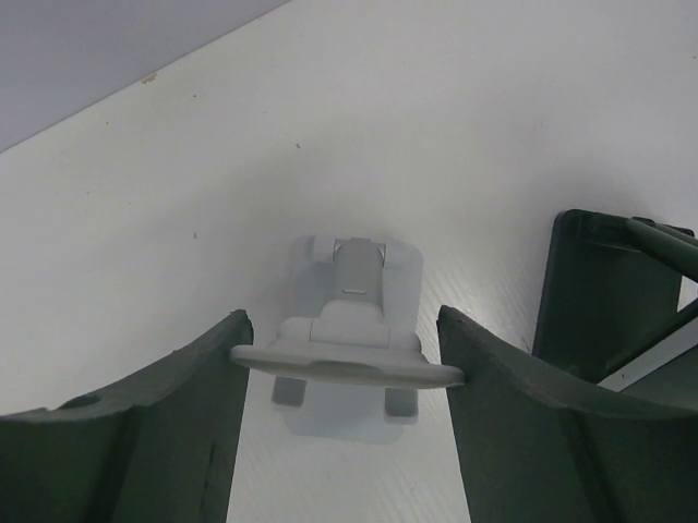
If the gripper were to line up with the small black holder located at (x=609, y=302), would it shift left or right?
For the small black holder located at (x=609, y=302), it's right.

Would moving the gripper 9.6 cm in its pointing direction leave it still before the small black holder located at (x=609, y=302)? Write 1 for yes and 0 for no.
0

